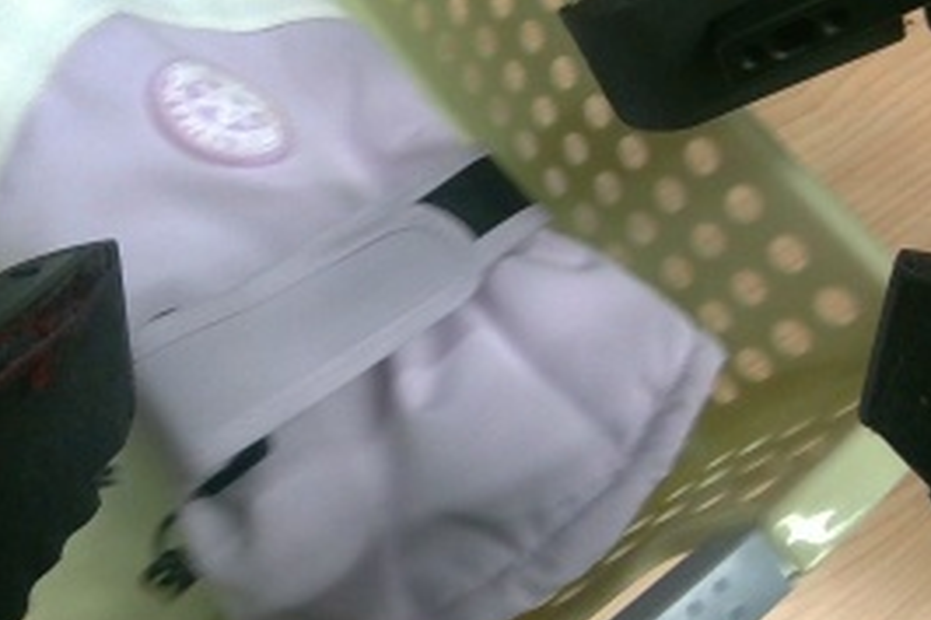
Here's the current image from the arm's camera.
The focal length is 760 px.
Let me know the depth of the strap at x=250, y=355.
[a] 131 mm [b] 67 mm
[a]
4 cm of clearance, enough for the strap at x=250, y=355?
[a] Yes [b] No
[a]
